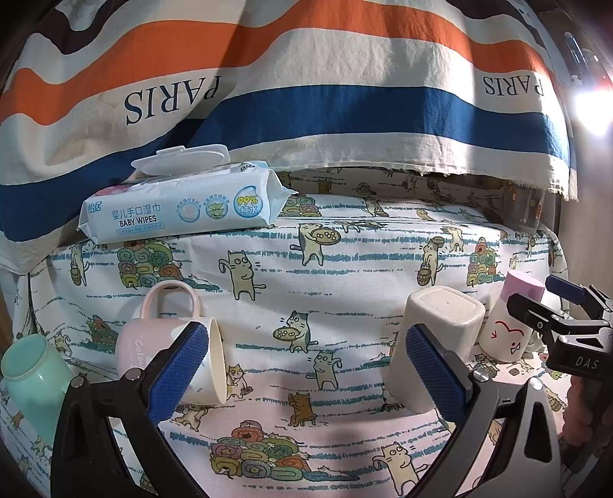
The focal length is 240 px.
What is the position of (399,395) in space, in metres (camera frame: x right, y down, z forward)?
(0.090, 0.134, 0.184)

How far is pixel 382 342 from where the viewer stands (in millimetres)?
251

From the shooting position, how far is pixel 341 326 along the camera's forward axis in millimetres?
238

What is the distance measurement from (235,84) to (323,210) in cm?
20.0

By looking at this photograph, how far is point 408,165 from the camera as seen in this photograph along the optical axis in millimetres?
242

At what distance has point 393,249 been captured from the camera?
0.223 m

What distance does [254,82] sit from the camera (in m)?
0.198

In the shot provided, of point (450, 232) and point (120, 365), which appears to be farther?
point (450, 232)

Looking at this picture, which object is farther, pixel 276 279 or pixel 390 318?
pixel 390 318

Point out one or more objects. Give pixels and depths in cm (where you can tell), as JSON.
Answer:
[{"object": "striped cloth", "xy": [306, 95], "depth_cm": 21.8}, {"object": "beige square cup", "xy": [447, 322], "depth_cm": 14.8}, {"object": "baby wipes pack", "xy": [184, 207], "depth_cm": 17.0}, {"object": "pink mug", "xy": [153, 340], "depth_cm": 14.8}, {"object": "mint green cup", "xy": [28, 375]}]

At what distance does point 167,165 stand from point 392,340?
314mm

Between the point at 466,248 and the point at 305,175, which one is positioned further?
the point at 305,175

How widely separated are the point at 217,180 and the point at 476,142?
0.351 metres

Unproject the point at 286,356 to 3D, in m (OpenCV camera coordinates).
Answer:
(-0.021, 0.108, 0.237)

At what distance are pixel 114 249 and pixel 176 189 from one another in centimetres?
9.8

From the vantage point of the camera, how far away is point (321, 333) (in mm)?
238

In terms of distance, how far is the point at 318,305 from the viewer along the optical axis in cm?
22.5

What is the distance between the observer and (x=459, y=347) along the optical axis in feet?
0.485
